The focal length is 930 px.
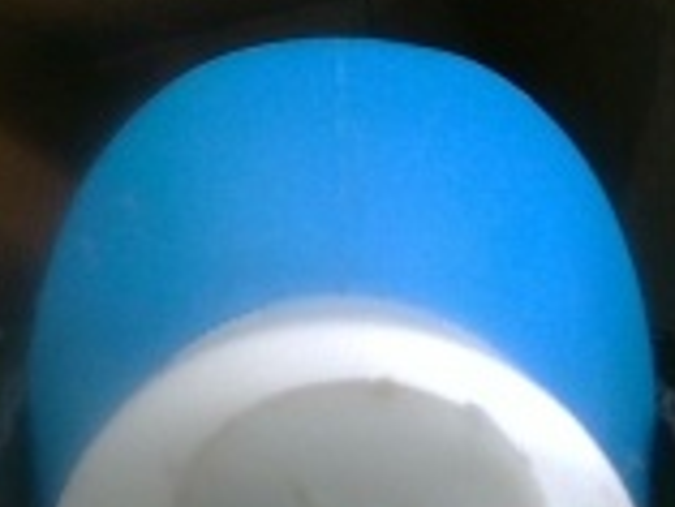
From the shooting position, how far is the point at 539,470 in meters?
0.061

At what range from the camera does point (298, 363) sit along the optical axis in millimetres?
60

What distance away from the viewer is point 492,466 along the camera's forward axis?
0.060 m

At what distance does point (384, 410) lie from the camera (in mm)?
60

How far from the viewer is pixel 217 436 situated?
0.195ft

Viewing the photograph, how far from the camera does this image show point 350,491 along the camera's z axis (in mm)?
60

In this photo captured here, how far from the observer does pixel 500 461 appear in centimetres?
6.0

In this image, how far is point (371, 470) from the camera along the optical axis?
6.0cm
